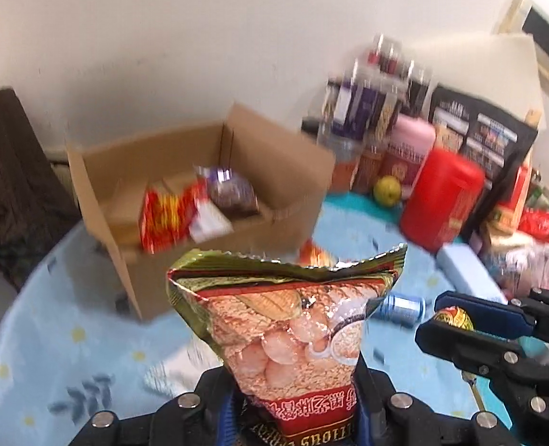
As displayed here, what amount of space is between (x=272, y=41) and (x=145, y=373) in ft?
2.068

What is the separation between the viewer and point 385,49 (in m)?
0.481

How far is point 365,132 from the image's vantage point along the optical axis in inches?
17.35

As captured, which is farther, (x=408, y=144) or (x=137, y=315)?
(x=408, y=144)

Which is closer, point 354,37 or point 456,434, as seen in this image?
point 456,434

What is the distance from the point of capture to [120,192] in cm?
39.7

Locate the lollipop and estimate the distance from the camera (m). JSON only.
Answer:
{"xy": [456, 318], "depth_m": 0.119}

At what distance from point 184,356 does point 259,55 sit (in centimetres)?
60.4

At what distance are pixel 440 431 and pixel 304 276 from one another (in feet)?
0.201

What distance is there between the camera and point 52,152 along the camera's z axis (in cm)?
77.1

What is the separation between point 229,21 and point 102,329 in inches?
24.73

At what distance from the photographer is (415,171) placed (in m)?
0.507

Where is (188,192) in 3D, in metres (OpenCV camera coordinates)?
(-0.110, -0.041, 0.364)

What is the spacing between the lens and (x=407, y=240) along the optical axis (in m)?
0.438

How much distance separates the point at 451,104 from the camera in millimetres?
466

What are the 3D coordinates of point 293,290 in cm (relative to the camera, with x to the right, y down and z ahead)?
(0.5, 1.9, 8.1)

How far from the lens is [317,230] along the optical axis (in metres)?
0.413

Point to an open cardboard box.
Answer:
(173, 275)

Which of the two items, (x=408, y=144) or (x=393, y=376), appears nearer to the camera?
(x=393, y=376)
